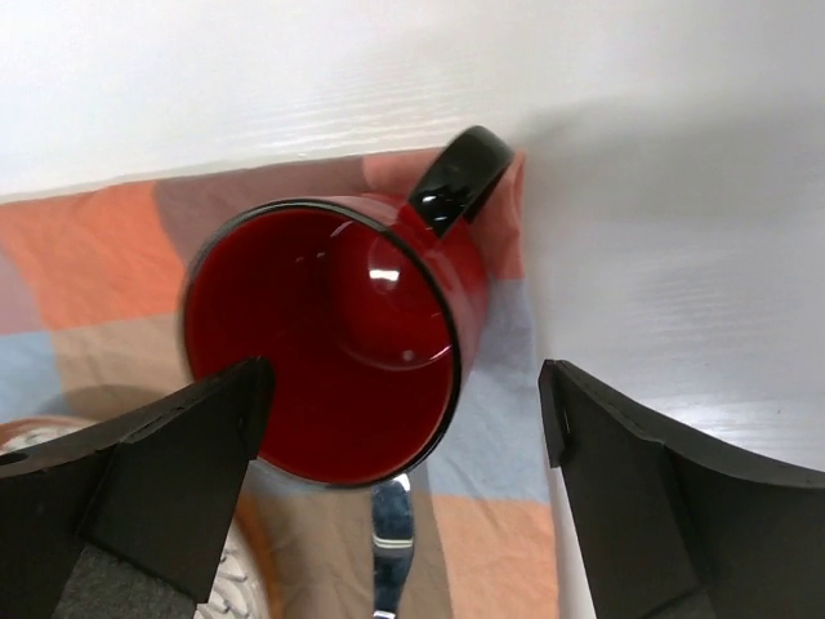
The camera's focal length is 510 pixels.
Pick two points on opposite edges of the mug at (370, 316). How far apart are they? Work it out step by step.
Real size: about 7.8 cm
Opposite edges: (327, 198), (423, 457)
Size in the image = sqrt((423 - 327)^2 + (457 - 198)^2) = 276 px
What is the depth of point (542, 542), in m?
0.23
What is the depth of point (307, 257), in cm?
21.0
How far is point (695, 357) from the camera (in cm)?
20.2
